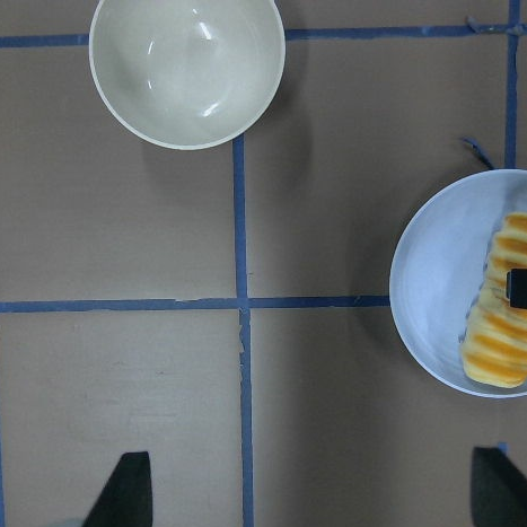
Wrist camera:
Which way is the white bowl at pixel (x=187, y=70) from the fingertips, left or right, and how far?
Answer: 3.3 inches left
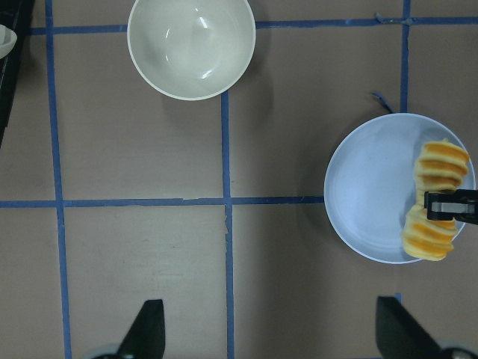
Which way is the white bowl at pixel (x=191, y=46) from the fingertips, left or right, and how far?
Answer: 3.2 inches left
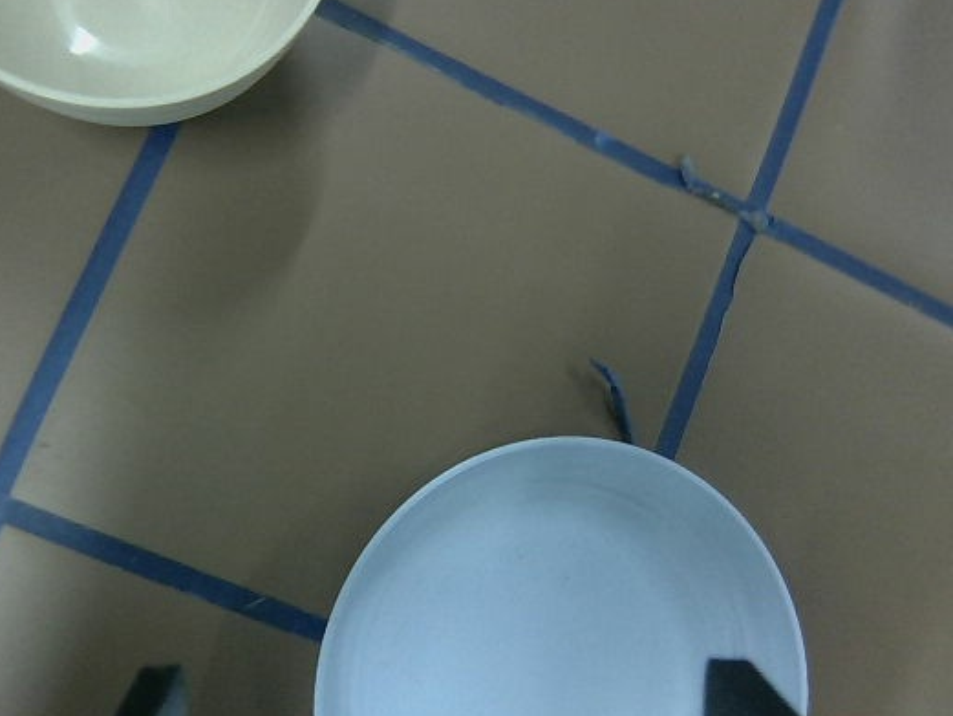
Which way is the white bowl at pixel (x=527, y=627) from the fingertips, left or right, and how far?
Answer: 2.0 inches right
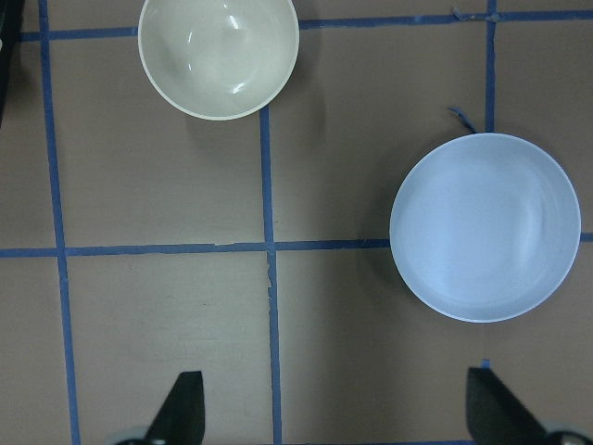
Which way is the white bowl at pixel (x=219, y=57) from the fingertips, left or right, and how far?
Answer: 4.0 inches left
